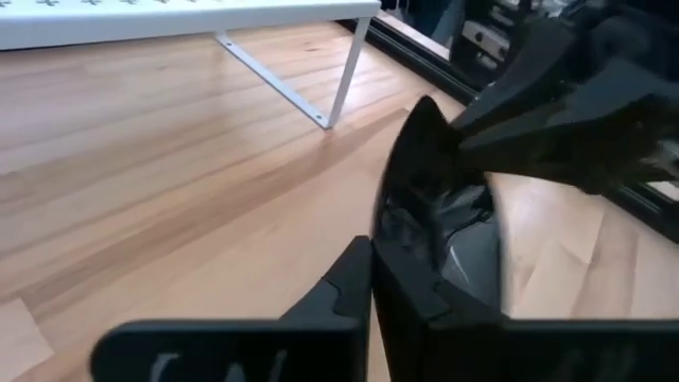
### Tell me how far into the scene the surface at (592, 173) sits, measured from the camera.
16 centimetres

### Let me know the depth of the surface at (626, 316).
32 centimetres

### What's the front-to-back distance from the surface at (605, 334) to the surface at (132, 16), relative to the camera?
13 centimetres

### Please determine how far apart the surface at (482, 283) and the surface at (626, 316) are.
30 centimetres

### Estimate the distance from the camera to the surface at (482, 283).
13 centimetres

### the depth at the surface at (556, 214)?
41 centimetres

### From the camera, how far is the surface at (494, 140)?
14 centimetres

